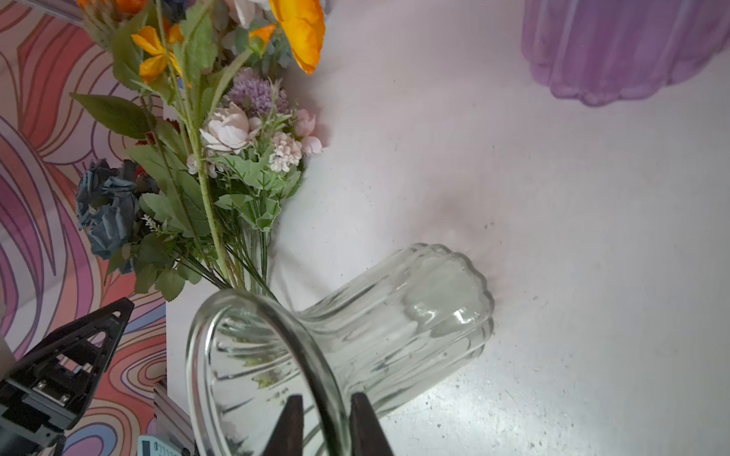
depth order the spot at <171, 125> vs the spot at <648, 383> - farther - The spot at <171, 125>
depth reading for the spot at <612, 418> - 23.1 cm
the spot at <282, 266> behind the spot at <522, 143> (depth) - 14.8 cm
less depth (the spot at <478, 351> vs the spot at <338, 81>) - The spot at <478, 351>
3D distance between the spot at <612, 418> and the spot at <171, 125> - 49.2 cm
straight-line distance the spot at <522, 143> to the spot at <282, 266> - 30.4 cm
